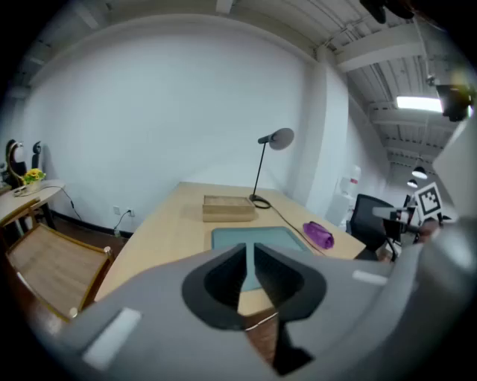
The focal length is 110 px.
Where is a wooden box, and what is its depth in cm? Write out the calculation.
Location: (218, 208)
Edges: (203, 208), (254, 208)
Span in the image = 254 - 203 = 51 px
True span ≈ 21.3 cm
Depth = focal length * true span / span in the image = 110 * 21.3 / 51 = 45.9 cm
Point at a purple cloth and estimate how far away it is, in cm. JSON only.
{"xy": [318, 234], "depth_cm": 38.0}
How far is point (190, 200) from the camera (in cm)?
56.9
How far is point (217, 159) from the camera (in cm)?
98.4
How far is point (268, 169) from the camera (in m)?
1.191
